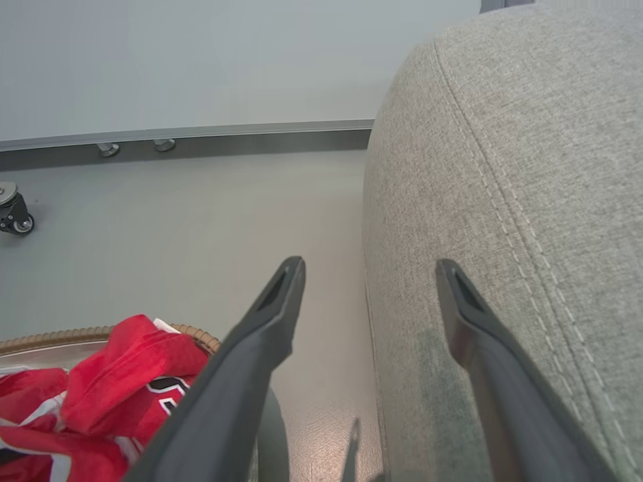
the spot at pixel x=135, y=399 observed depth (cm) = 23.0
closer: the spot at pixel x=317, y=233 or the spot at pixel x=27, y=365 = spot at pixel x=27, y=365
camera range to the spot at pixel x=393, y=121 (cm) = 22.4
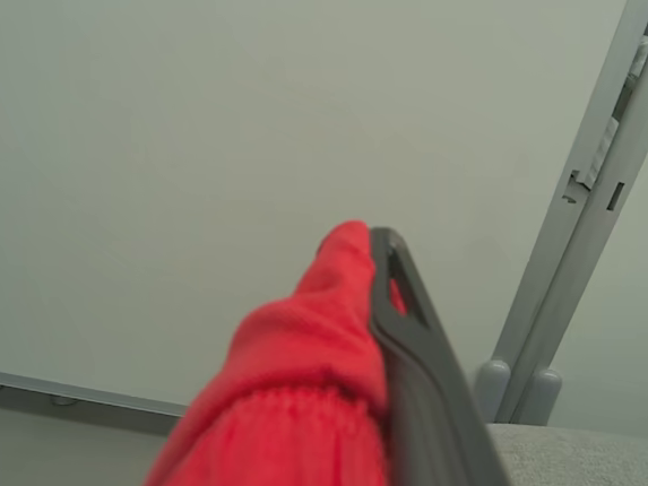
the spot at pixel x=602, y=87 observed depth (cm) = 56.6
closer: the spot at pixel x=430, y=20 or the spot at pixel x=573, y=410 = spot at pixel x=430, y=20
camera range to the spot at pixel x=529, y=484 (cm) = 37.9
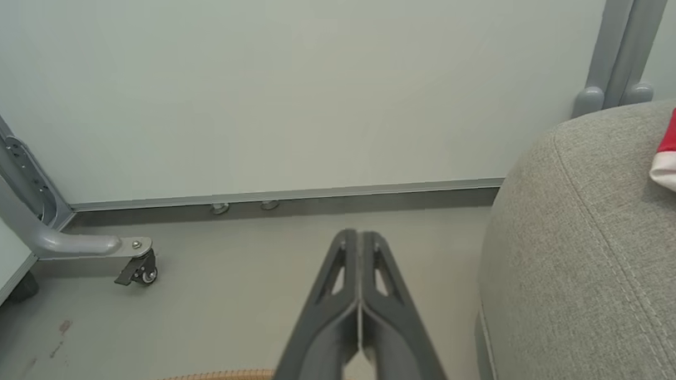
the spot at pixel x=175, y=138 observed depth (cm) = 70.3
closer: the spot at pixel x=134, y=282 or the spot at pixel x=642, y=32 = spot at pixel x=642, y=32
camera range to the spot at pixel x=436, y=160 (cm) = 69.1
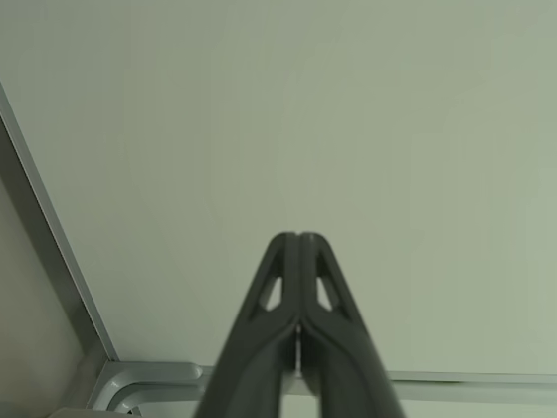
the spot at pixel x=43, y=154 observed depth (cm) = 66.1
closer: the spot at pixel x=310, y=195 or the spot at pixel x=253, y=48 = spot at pixel x=253, y=48
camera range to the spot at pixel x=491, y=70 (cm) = 52.9
